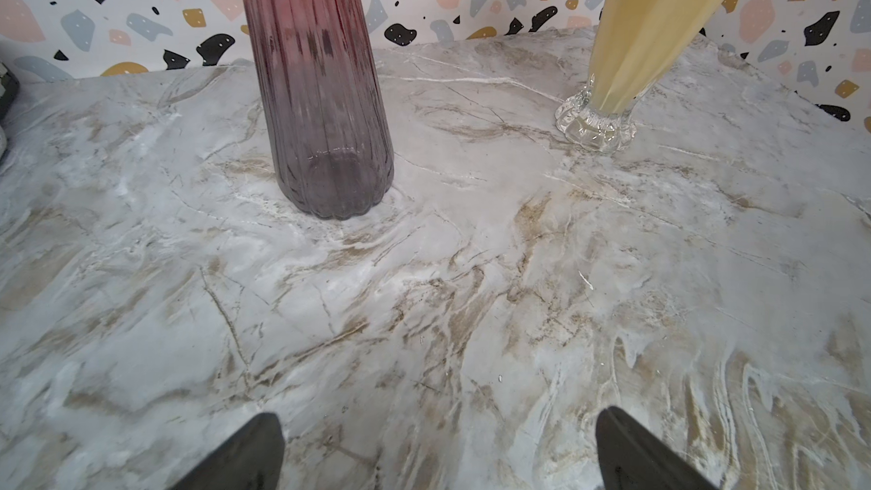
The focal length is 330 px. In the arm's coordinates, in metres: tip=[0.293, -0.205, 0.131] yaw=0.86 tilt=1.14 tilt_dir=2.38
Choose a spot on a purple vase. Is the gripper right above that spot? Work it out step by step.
Purple vase: at (309, 35)
Where the gripper would land: (419, 469)
Gap right in the image: about -0.077 m
Gap up in the image: about 0.190 m
Image right, in the arm's axes = (cos(yaw), sin(yaw)) = (cos(0.86), sin(0.86)) = (0.652, 0.758)
Image up, in the arm's axes = (-sin(yaw), cos(yaw)) = (-0.758, 0.652)
Move = gap right * image right + gap up * image up = -0.077 * (0.652, 0.758) + 0.190 * (-0.758, 0.652) = (-0.194, 0.066) m
New position = tip + move = (0.293, -0.205) + (-0.194, 0.066) = (0.099, -0.139) m
Length of the move = sqrt((-0.194)^2 + 0.066^2) = 0.205 m
Lined up (within 0.02 m)? 0.205 >= 0.02, so no
